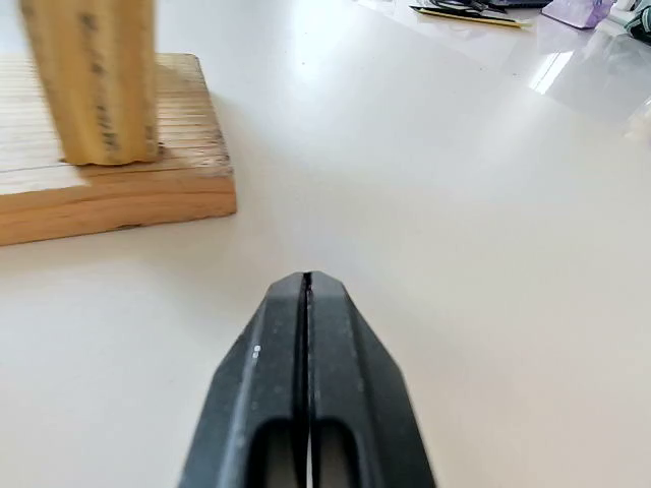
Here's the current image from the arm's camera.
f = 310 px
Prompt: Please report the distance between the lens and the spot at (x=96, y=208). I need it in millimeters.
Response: 133 mm

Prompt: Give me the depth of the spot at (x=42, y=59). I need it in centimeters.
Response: 10.6 cm

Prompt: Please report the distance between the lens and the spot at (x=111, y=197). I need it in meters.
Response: 0.132 m

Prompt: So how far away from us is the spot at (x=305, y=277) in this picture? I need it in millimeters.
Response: 95 mm

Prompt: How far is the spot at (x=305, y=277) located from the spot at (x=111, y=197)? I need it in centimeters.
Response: 9.7 cm

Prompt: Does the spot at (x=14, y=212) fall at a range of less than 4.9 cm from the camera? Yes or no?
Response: No

